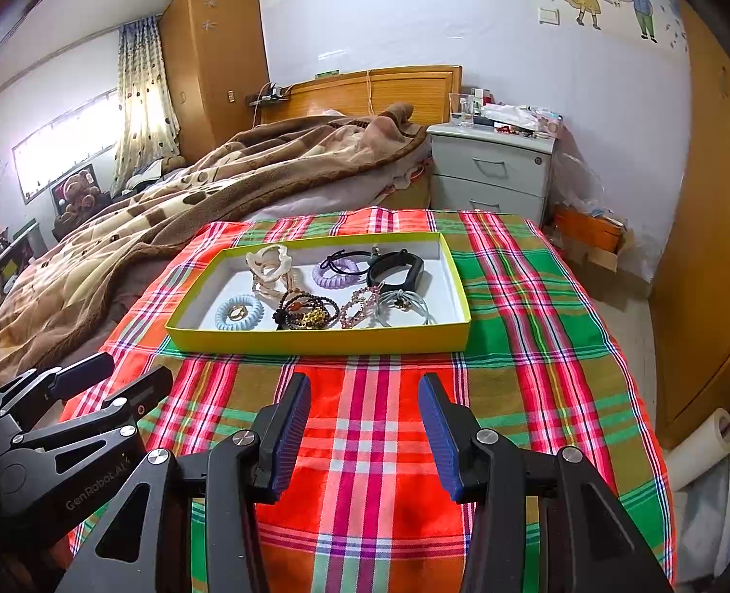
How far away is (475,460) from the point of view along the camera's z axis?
0.068 m

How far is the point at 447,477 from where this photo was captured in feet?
0.228

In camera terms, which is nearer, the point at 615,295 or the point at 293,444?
the point at 293,444

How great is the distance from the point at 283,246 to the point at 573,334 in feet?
1.098

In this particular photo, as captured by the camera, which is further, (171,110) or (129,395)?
(171,110)

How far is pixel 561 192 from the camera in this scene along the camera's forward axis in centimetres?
88.5

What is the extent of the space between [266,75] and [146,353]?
227.0 centimetres

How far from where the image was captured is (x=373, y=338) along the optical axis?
22.5cm

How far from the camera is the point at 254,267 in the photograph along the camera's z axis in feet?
0.947

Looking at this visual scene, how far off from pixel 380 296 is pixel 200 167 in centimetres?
129.8

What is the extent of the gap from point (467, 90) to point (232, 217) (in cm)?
118.5

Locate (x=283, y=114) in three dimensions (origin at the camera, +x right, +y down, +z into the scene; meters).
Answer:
(-0.548, -1.242, 1.684)

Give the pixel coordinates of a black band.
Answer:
(398, 269)

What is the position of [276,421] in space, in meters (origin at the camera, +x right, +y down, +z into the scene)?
(-0.027, 0.039, 0.083)

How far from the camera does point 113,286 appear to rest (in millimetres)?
411

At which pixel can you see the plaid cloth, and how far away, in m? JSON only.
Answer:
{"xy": [374, 465], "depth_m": 0.168}

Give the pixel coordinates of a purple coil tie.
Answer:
[336,278]

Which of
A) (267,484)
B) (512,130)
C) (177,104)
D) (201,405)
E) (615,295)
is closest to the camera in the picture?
(267,484)

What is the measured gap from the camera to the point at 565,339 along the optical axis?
0.744ft

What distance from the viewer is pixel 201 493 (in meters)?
0.059

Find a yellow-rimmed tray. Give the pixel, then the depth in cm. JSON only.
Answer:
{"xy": [316, 342], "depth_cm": 23.0}

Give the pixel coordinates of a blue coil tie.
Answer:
[225, 320]
